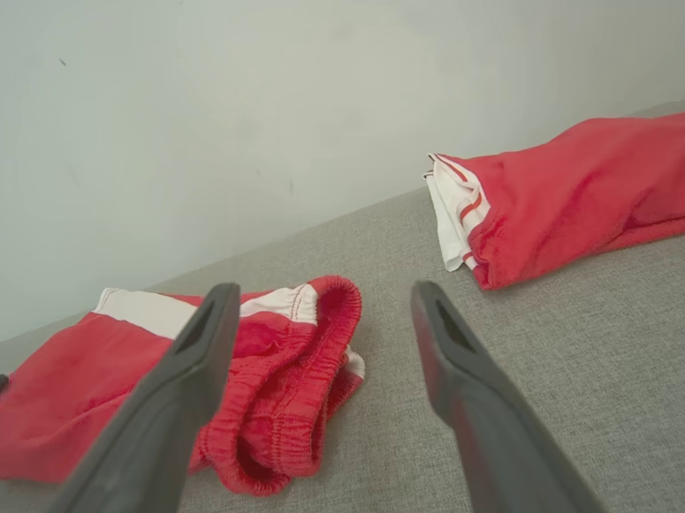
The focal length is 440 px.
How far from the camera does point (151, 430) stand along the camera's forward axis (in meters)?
0.07

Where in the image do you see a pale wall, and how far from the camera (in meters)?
(129,65), 0.477 meters

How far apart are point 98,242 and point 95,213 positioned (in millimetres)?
45

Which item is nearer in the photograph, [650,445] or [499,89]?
[650,445]

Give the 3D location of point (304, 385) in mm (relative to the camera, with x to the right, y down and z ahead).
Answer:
(-17, 58, 194)

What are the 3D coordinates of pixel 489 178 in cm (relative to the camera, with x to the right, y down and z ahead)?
(10.1, -5.3, 29.9)

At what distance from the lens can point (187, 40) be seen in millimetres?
463

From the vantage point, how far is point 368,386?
22.5cm

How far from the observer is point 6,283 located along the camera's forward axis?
0.63 metres

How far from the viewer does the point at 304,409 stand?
183 millimetres

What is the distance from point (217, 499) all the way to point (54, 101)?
0.50m

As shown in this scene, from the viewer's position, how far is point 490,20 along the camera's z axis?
1.489ft

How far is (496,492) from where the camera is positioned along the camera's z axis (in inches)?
2.62

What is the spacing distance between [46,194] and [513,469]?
65.1cm

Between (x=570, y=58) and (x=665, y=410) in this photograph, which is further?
(x=570, y=58)

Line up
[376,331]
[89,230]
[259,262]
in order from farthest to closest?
[89,230], [259,262], [376,331]

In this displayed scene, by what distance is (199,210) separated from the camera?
1.864 feet

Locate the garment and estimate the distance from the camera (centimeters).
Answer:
[270, 391], 19.5 centimeters

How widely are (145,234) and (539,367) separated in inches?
21.00
